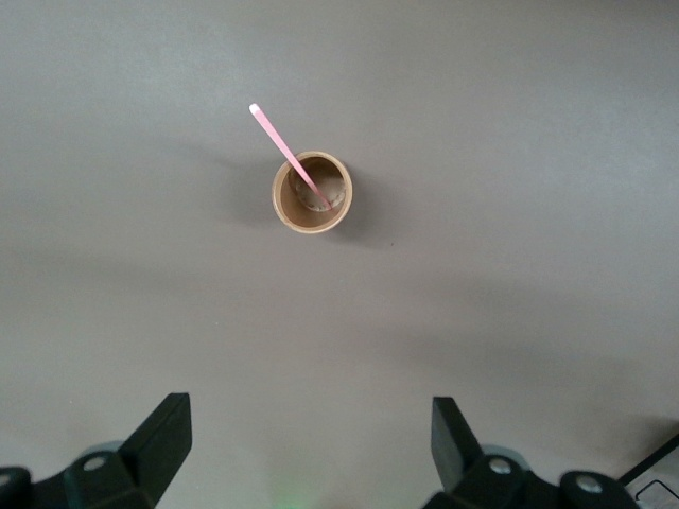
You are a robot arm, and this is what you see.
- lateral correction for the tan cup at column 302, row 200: left
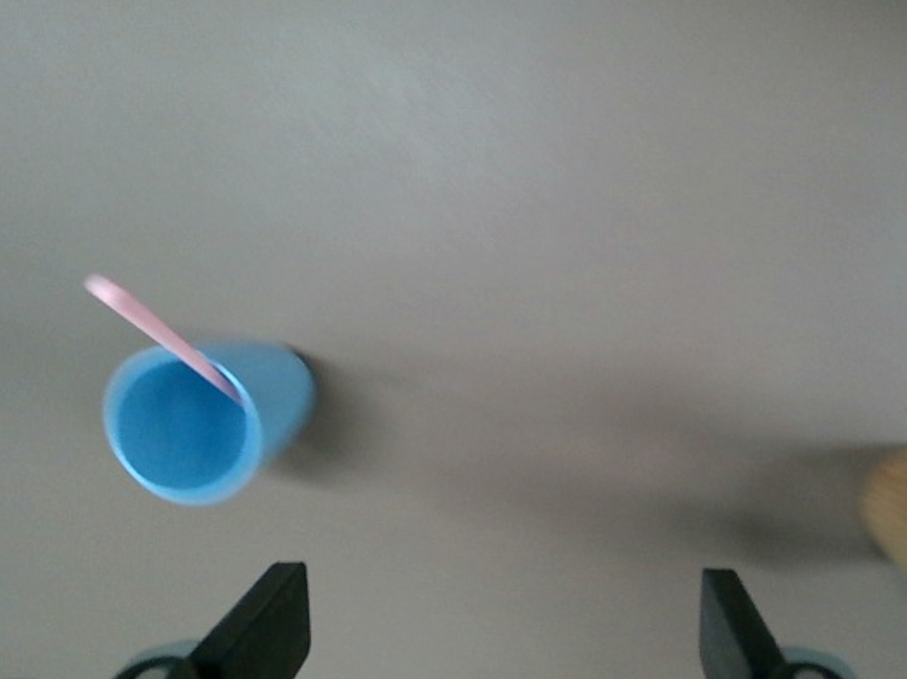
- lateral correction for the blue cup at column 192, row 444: left
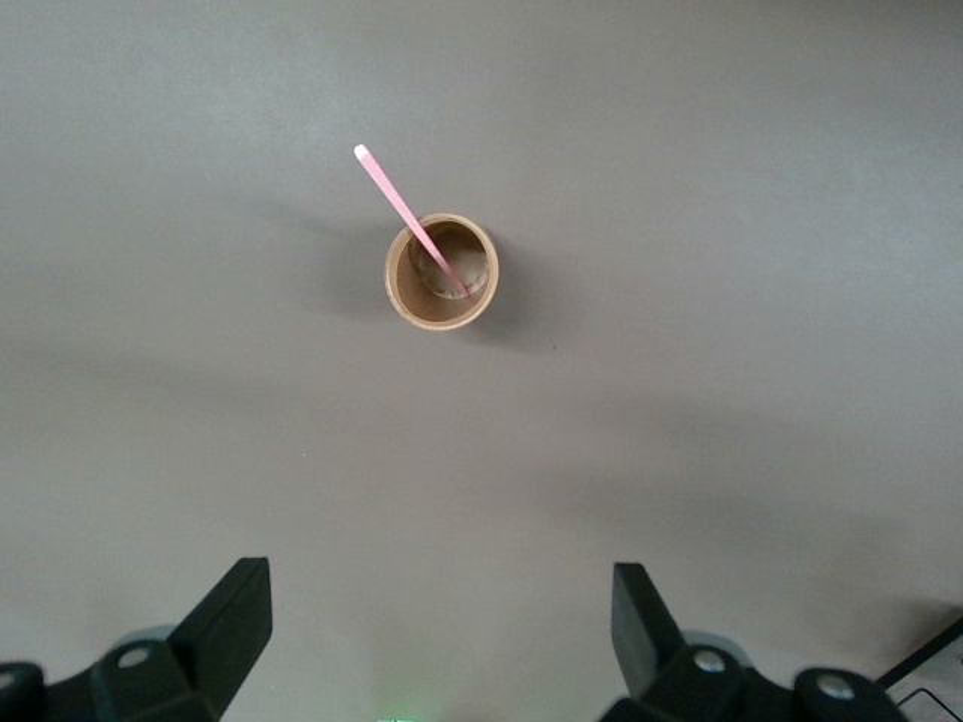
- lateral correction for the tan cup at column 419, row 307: left
